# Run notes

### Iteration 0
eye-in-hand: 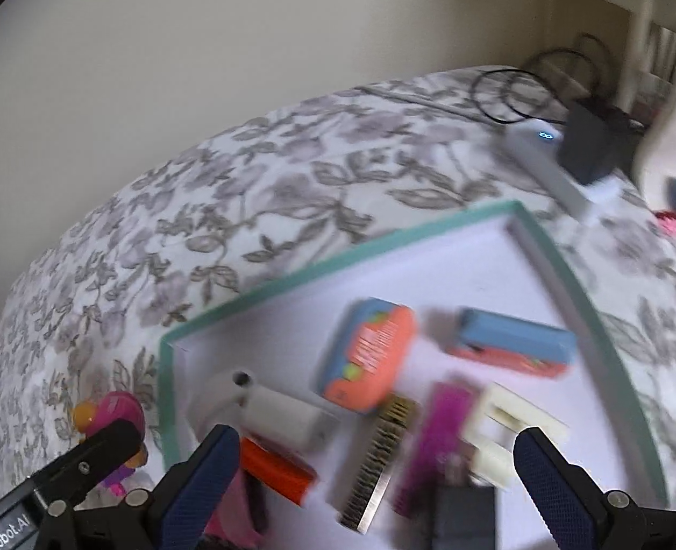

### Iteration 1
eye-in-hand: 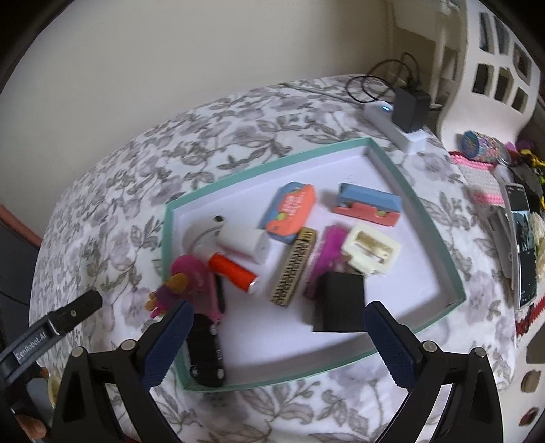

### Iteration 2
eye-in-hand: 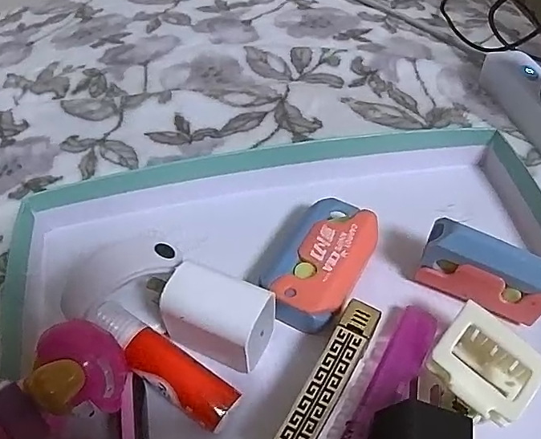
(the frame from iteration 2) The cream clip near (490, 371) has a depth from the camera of twenty centimetres.
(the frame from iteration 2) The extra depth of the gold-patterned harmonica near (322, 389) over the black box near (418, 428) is three centimetres.
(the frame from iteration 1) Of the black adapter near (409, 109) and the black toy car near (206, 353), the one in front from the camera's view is the black toy car.
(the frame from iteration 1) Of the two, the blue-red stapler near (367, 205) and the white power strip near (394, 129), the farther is the white power strip.
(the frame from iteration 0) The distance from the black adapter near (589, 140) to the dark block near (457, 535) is twenty-seven centimetres.
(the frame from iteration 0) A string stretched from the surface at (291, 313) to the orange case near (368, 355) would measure eight centimetres.
